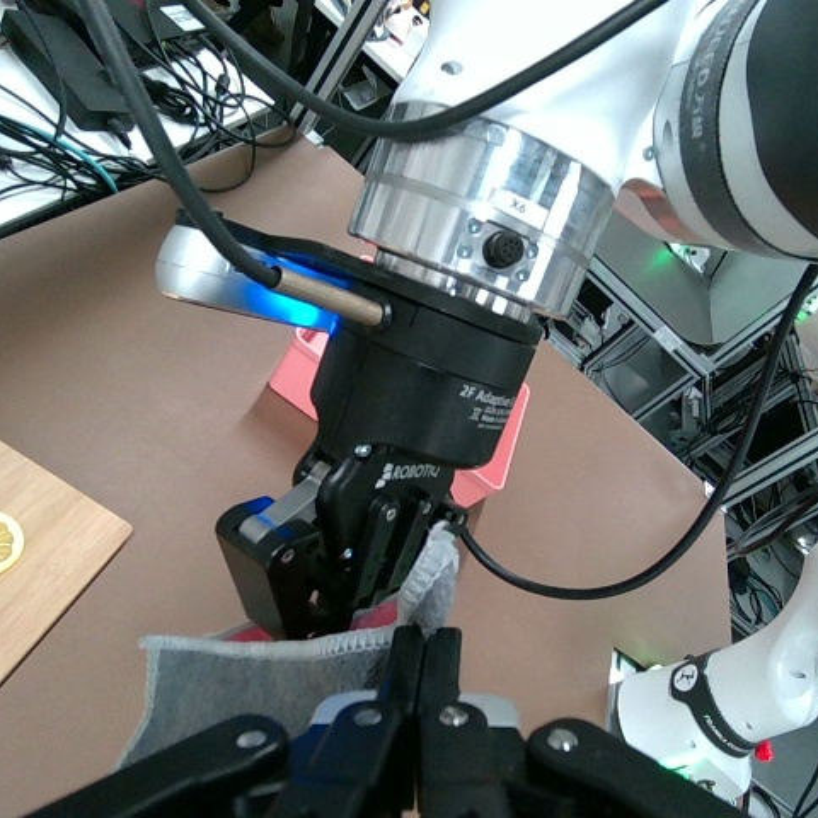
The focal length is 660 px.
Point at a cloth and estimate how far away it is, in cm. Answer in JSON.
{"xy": [207, 682], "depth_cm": 17.9}
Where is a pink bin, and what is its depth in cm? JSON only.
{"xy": [293, 379], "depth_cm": 85.8}
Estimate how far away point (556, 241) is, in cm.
24.2
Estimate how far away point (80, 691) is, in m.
0.538
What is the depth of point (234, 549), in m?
0.239
